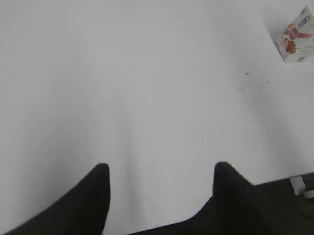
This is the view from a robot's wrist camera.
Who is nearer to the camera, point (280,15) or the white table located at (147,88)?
The white table located at (147,88).

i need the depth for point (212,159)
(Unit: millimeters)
346 mm.

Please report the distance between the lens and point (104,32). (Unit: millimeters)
438 mm.

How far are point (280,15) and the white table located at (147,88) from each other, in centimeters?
34.8 cm.

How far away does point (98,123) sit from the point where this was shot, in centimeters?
35.4 cm.

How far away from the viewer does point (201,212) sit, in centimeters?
31.1 cm.

